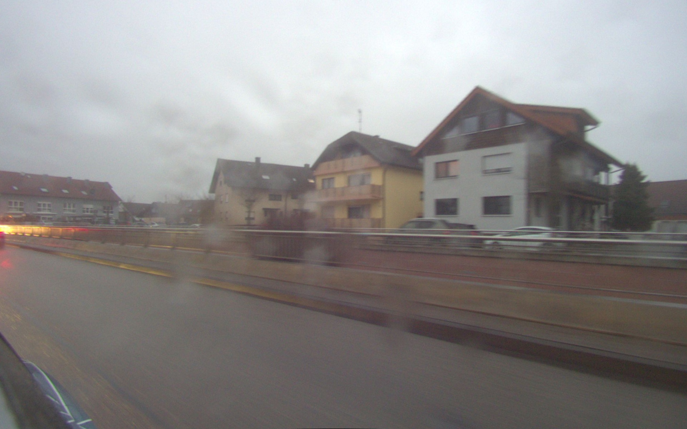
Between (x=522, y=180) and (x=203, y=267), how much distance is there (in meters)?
20.1

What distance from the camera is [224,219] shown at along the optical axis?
2187 inches

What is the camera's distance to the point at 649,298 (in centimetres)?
1006

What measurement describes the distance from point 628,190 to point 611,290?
3902cm

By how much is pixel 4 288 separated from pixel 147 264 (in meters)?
3.50

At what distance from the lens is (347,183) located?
3371 cm

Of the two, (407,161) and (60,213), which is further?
(60,213)

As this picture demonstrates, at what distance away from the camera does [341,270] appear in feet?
30.4

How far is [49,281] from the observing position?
29.4 feet

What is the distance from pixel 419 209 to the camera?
34.1m

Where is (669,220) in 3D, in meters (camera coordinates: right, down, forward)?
(41.25, 0.83, 44.49)

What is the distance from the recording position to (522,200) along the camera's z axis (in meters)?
22.3

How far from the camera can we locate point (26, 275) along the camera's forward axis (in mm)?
9904

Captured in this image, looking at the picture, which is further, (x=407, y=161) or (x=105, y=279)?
(x=407, y=161)

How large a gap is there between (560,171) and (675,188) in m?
56.3

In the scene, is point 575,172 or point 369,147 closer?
point 575,172

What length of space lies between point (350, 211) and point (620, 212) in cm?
3128

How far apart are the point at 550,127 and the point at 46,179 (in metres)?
90.8

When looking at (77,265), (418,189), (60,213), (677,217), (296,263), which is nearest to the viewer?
(296,263)

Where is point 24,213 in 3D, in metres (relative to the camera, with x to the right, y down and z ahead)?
(-50.33, -0.01, 57.21)

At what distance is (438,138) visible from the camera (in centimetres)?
2670

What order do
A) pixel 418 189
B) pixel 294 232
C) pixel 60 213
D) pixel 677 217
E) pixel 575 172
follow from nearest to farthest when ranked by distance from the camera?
pixel 294 232, pixel 575 172, pixel 418 189, pixel 677 217, pixel 60 213

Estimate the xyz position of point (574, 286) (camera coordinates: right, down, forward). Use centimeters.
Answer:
(744, 224, 1123)
